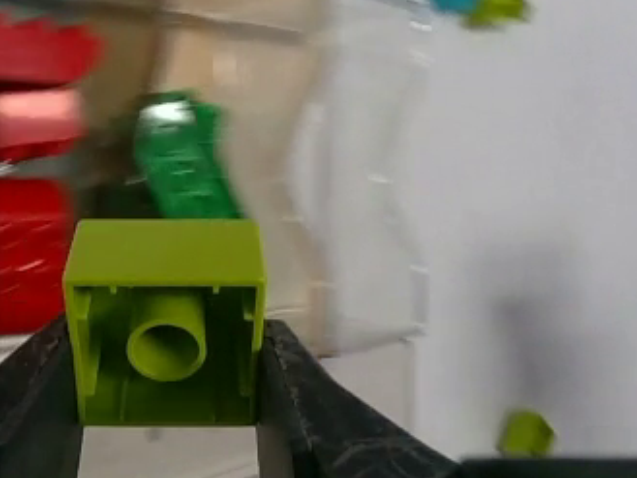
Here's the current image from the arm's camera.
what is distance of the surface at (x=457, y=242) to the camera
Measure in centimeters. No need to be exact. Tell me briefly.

52 cm, roughly.

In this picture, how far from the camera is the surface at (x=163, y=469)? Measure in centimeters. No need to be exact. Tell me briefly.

35 cm or so.

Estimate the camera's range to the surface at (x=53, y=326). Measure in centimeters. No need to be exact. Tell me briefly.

That's 13 cm.

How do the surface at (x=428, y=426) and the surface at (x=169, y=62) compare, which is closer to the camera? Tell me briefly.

The surface at (x=169, y=62) is closest.

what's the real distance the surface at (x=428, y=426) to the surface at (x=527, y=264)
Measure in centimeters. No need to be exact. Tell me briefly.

Best guess: 16 cm.

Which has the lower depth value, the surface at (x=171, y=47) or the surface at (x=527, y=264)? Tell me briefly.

That's the surface at (x=171, y=47).

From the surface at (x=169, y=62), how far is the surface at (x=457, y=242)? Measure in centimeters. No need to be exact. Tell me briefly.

25 cm

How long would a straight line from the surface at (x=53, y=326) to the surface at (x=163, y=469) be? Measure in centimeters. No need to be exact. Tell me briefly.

~24 cm

